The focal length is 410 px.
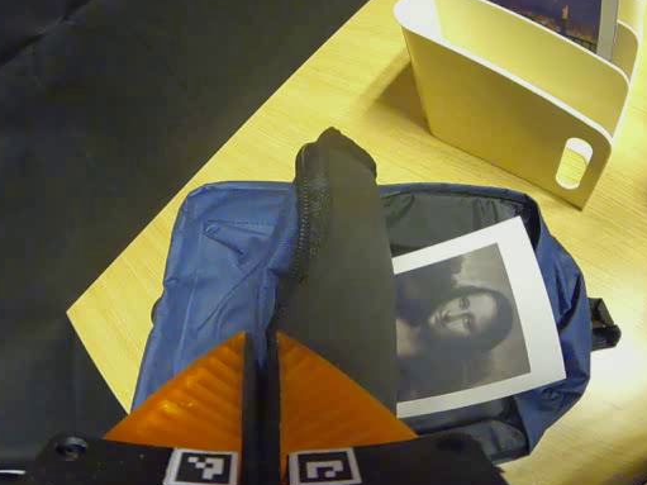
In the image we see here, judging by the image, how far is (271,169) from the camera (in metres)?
0.526

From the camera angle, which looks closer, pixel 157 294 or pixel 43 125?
pixel 43 125

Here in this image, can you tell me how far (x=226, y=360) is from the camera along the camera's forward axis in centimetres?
12.5

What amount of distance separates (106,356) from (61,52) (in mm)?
431

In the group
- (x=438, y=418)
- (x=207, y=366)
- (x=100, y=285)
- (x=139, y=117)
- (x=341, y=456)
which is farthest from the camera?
(x=100, y=285)

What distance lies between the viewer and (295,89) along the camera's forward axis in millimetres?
569

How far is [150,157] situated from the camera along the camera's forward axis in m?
0.450

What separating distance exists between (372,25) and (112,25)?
447mm

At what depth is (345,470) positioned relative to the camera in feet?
0.232

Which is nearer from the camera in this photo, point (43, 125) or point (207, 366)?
point (207, 366)

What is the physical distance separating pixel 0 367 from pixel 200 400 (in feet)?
1.679

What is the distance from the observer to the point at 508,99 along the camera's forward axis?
307 millimetres

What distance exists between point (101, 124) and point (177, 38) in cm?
13.7

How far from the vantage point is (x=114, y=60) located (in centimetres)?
31.9

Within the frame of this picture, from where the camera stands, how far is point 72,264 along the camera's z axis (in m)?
0.452

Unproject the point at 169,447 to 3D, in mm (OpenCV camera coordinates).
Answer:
(-30, 52, 73)

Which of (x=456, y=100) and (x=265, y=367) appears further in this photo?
(x=456, y=100)

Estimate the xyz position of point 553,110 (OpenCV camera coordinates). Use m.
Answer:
(0.192, -0.107, 0.274)

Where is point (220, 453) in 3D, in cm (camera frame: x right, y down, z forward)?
(-1.9, 5.3, 7.4)

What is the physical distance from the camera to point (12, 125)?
27.3cm

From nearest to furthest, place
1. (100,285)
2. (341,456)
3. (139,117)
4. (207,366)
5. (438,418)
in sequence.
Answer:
1. (341,456)
2. (207,366)
3. (438,418)
4. (139,117)
5. (100,285)

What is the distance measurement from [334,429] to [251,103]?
1.773ft
